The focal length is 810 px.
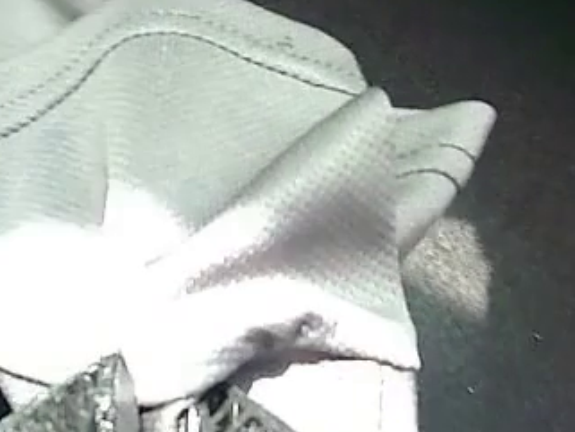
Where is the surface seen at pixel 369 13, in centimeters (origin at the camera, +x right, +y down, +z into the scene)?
(2.7, -6.9, 28.9)

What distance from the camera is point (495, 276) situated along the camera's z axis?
0.285m

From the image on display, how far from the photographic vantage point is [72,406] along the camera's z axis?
0.117m

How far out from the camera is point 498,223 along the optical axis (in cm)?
28.9

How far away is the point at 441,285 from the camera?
0.282m

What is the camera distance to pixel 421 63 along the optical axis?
290 mm

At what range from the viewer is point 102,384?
12.4cm

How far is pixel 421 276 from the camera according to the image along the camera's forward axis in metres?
0.281

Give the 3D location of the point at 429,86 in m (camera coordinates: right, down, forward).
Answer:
(0.047, -0.044, 0.290)

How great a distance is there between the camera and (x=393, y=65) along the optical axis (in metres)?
0.288

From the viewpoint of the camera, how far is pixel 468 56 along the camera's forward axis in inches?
11.59
